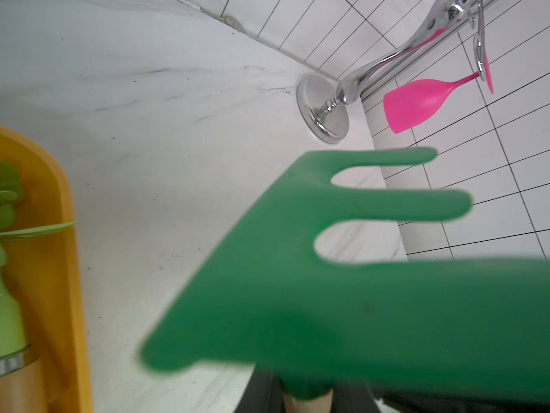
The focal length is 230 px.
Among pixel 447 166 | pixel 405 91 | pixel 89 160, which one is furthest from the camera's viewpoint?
pixel 447 166

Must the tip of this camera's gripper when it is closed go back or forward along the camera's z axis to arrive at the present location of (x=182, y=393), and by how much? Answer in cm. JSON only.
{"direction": "forward", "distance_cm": 14.6}

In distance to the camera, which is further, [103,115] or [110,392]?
[103,115]

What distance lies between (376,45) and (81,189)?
0.653 m

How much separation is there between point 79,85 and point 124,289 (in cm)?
20.2

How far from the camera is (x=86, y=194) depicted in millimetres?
244

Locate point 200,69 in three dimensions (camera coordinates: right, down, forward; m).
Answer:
(-0.108, -0.190, 0.361)

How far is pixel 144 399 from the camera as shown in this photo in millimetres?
225

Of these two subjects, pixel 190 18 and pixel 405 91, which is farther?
pixel 405 91

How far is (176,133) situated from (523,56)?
0.689 meters

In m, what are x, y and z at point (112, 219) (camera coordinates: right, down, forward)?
(-0.157, 0.012, 0.250)

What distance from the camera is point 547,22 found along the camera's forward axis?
40.0cm

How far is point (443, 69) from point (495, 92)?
13.3 centimetres

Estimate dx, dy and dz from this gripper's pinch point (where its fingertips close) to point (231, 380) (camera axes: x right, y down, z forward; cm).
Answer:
(-5.9, 13.2, 17.2)

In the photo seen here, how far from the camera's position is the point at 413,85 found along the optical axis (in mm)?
421

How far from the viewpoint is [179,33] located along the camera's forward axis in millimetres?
356

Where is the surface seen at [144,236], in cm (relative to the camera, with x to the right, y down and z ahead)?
(-13.4, 3.0, 26.0)

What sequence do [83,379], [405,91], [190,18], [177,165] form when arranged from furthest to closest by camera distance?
[405,91], [190,18], [177,165], [83,379]

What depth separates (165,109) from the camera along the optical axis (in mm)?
313

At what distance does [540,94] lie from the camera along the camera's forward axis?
0.406 meters

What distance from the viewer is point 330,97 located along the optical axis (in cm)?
53.4

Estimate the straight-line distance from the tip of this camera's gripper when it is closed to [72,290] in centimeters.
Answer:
16.6

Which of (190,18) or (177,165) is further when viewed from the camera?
(190,18)

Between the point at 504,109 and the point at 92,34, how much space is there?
0.726 m

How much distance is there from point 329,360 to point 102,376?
0.236 metres

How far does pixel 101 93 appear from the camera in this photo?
0.276m

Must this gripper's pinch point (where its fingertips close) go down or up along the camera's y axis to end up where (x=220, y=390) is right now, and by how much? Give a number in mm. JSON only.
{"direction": "down", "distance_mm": 136}
